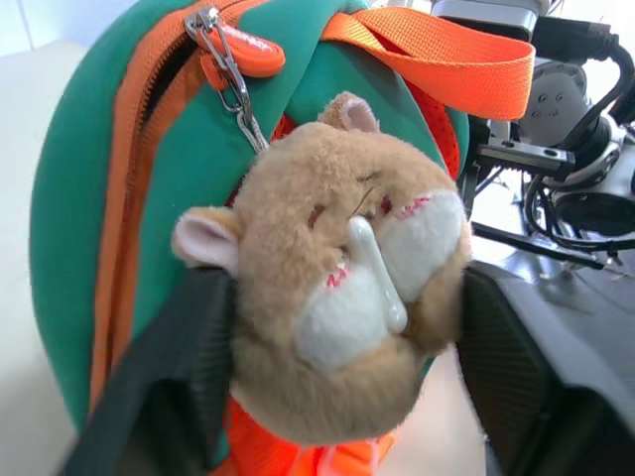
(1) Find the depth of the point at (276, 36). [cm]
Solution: 11.7 cm
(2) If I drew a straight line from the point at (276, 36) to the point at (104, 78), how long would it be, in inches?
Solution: 2.0 in
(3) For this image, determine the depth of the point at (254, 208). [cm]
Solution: 8.7 cm
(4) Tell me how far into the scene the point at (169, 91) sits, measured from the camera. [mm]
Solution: 106 mm
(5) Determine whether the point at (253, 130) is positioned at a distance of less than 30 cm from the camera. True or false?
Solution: True
